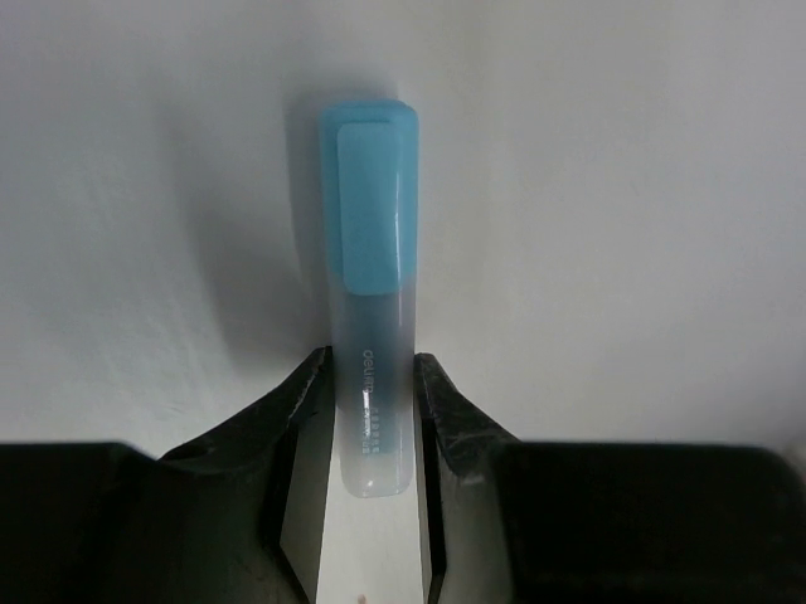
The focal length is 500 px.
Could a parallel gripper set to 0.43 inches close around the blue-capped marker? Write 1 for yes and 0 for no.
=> 0
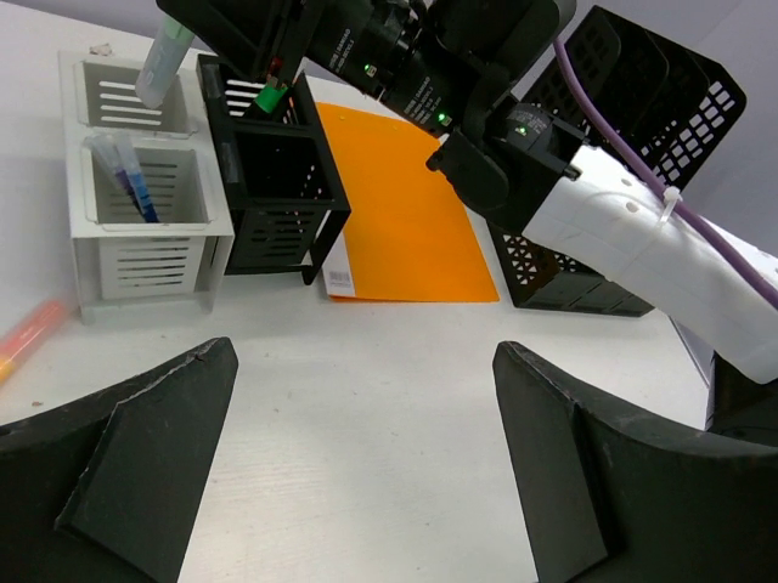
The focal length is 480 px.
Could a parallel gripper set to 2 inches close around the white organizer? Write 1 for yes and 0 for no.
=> 0
